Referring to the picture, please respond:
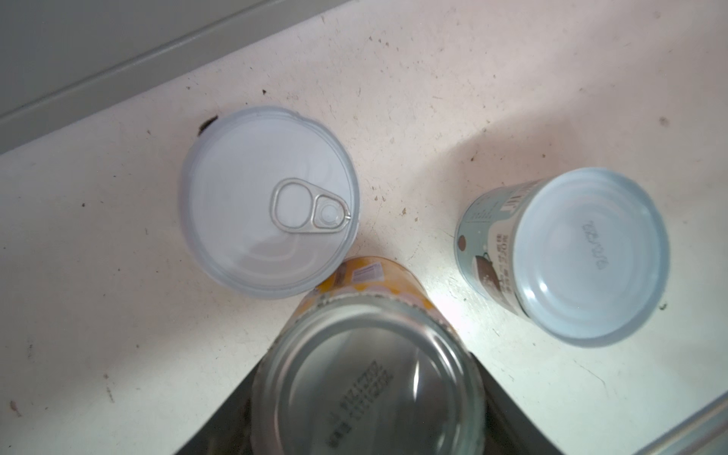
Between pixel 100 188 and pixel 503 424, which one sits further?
pixel 100 188

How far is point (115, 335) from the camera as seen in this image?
0.526 feet

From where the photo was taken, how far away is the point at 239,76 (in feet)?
0.536

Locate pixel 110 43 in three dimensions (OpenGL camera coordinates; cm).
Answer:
(-12.9, 8.4, -12.8)

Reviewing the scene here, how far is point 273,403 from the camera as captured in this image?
6.7cm

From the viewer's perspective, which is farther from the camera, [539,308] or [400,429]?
[539,308]

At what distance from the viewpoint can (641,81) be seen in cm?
17.9

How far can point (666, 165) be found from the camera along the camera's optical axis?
18.1cm

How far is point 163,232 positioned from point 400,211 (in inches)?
6.03

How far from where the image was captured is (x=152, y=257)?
0.161 m

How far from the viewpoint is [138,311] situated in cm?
16.1

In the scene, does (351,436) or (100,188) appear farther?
(100,188)

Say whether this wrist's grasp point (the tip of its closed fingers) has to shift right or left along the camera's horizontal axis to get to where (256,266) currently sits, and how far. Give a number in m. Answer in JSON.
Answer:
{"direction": "left", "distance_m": 0.045}

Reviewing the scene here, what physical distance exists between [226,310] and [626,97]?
30.6cm

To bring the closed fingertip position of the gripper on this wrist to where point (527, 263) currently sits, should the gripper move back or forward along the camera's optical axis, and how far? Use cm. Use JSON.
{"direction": "forward", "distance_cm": 1.8}

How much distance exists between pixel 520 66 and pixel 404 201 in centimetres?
11.8

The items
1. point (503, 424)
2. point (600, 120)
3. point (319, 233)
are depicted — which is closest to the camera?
point (503, 424)

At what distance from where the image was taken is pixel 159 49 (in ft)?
0.467

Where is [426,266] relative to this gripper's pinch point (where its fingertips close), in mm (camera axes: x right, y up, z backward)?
(41, 23, -77)

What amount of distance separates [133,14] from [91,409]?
215mm

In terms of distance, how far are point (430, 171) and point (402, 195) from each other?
0.079 ft

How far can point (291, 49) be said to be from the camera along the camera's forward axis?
0.165 meters

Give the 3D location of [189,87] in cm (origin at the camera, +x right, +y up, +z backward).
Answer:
(-11.3, 8.1, -16.2)

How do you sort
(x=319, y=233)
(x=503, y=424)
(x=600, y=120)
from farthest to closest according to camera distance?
1. (x=600, y=120)
2. (x=319, y=233)
3. (x=503, y=424)

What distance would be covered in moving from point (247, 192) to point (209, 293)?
95 millimetres

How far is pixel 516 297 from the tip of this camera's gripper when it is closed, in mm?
74

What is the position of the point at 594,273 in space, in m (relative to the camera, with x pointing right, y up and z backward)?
(0.103, -0.021, -0.115)
